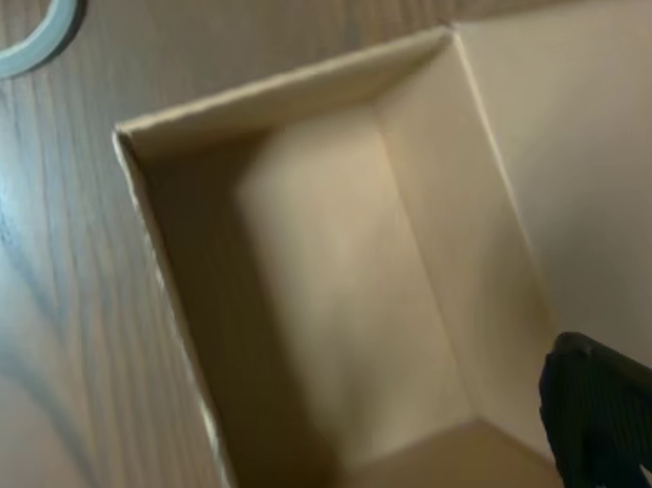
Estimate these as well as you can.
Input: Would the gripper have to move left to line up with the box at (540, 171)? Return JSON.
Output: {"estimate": false}
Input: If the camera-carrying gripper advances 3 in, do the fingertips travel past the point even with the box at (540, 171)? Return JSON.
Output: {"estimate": false}
